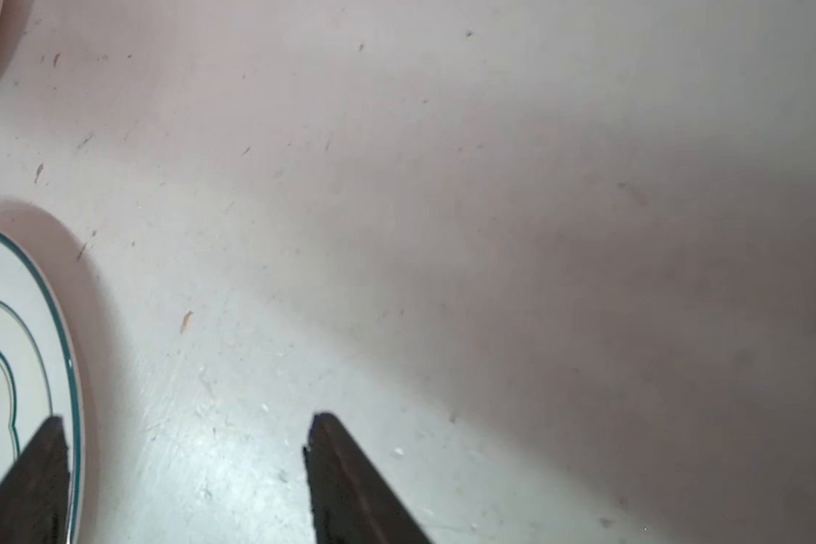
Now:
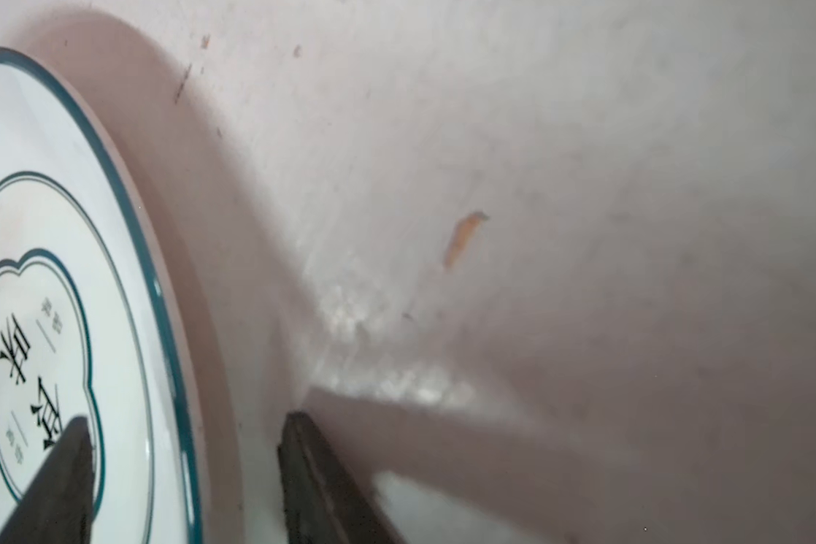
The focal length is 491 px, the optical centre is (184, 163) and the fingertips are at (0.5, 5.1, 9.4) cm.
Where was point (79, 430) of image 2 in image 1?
[52, 428]
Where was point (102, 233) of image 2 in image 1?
[32, 330]
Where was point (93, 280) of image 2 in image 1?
[22, 361]
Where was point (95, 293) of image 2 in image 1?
[23, 370]
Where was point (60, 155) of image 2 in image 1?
[5, 285]
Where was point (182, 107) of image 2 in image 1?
[80, 264]
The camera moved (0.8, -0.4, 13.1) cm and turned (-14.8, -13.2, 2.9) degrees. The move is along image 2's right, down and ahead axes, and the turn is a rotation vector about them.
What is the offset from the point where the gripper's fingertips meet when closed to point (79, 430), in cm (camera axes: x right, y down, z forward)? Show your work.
In image 1: (52, 428)
Lens distortion: small, but non-square pixels can throw off triangulation
Estimated depth: about 8.3 cm
Right of the camera: about -1.8 cm
Down from the camera: about 4.2 cm
From the fingertips = (right, down, depth) - fingertips = (-1.8, 4.2, 8.3) - (0.5, 5.1, 9.4) = (-2.3, -0.9, -1.1) cm
If I closed now, would that point be between the fingertips? maybe
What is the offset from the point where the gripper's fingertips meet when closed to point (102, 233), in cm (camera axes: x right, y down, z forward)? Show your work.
In image 1: (32, 330)
Lens distortion: small
Corrected for the turn = (32, 330) rotated by (14.8, 13.2, -2.9) degrees = (159, 197)
Disparity in x = 159 - 102 = 57 px
Pixels from centre = 159 - 184 = -25 px
Depth = (focal length * move right - pixels from centre * move ahead) / disparity = (491 * 0.8 - (-25) * 13.1) / 57 = (392.8 - (-327.5)) / 57 = 720.3 / 57 = 12.6 cm
Right of the camera = (x - centre x) * depth / focal length = (102 - 184) * 12.6 / 491 = -2.1 cm
Down from the camera = (y - centre y) * depth / focal length = (233 - 163) * 12.6 / 491 = 1.8 cm
From the fingertips = (right, down, depth) - fingertips = (-2.1, 1.8, 12.6) - (0.5, 5.1, 9.4) = (-2.6, -3.3, 3.2) cm
If I closed now, would that point be between the fingertips? no
